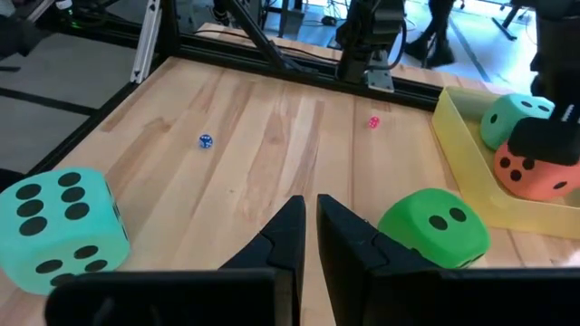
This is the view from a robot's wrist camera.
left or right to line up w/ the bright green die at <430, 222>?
Looks like right.

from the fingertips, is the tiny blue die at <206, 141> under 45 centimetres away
Yes.

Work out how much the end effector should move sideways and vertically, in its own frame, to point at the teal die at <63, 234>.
To line the gripper up with the teal die at <63, 234> in its own frame, it should move 18.2 centimetres to the left and 7.6 centimetres down.

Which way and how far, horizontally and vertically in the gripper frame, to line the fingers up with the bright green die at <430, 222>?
You'd move 12.4 centimetres to the right and 9.7 centimetres down.

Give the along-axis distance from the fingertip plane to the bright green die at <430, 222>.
Still 14.6 centimetres.

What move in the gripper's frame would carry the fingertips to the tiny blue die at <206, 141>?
Using the gripper's own axes, the move from the fingertips to the tiny blue die at <206, 141> is 12.7 centimetres to the left, 6.5 centimetres down and 30.3 centimetres forward.

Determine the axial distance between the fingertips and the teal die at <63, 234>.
9.3 centimetres more.

